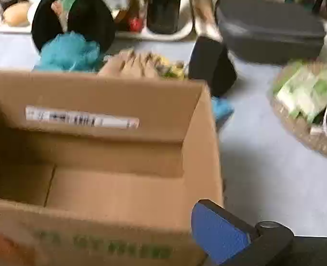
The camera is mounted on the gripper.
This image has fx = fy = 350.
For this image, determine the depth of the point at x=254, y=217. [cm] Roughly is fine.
The z-distance from the camera to the point at x=254, y=217 is 46 cm.
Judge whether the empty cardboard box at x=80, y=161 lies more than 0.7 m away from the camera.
No
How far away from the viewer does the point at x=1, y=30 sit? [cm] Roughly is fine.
Relative to the camera, the point at x=1, y=30 sits at a depth of 66 cm.
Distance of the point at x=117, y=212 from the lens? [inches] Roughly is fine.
In this image, the depth of the point at x=117, y=212 is roughly 17 in.
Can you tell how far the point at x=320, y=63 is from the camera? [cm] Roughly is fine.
The estimated depth of the point at x=320, y=63 from the camera is 65 cm.
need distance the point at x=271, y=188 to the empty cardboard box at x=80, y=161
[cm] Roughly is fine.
As the crow flies, the point at x=271, y=188 to the empty cardboard box at x=80, y=161 is 26 cm.
